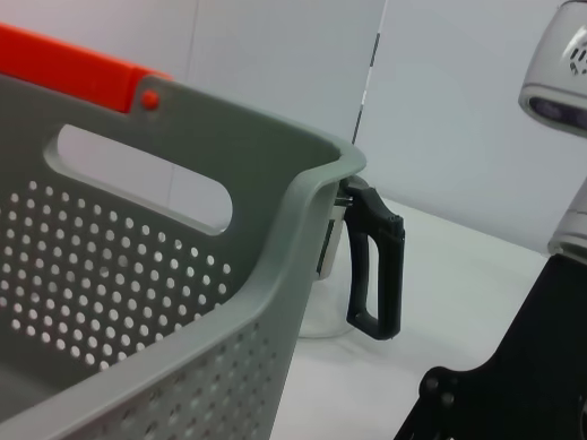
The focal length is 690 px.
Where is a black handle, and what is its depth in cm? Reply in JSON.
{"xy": [368, 218], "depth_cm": 47.7}
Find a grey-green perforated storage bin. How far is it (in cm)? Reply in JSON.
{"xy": [149, 327], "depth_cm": 34.4}
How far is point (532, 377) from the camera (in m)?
0.289
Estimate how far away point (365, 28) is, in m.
0.837
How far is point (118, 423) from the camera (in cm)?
16.8
